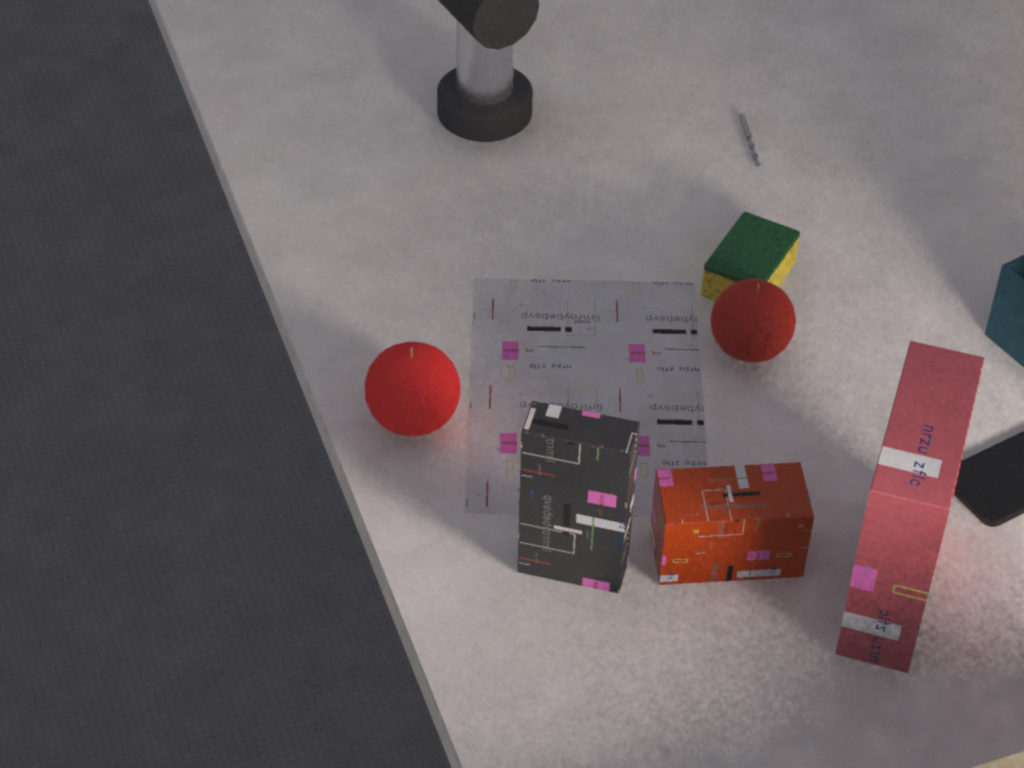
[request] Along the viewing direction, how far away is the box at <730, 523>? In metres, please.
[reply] About 1.62 meters.
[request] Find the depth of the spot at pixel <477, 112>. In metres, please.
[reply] About 2.06 meters.
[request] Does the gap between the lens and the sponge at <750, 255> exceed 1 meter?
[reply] Yes.
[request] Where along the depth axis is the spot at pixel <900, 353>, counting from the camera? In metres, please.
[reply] About 1.87 meters.
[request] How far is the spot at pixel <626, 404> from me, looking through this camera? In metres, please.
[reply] About 1.82 meters.
